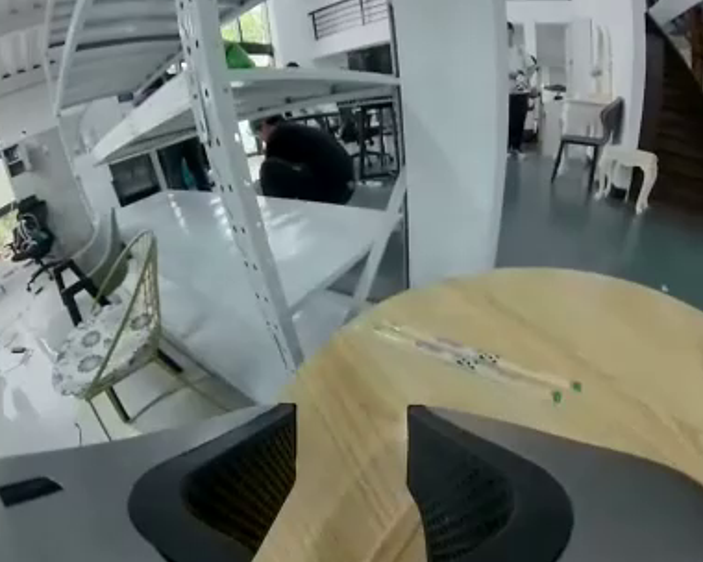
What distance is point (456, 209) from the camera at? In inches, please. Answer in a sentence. Point (456, 209) has a depth from the camera of 25.6 inches.
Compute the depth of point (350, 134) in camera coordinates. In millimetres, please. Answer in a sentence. Seen from the camera, point (350, 134) lies at a depth of 3526 millimetres.
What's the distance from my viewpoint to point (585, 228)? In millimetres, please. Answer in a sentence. The camera is separated from point (585, 228) by 1400 millimetres.
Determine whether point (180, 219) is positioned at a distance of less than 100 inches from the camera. Yep.
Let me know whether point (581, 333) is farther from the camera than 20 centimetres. Yep.
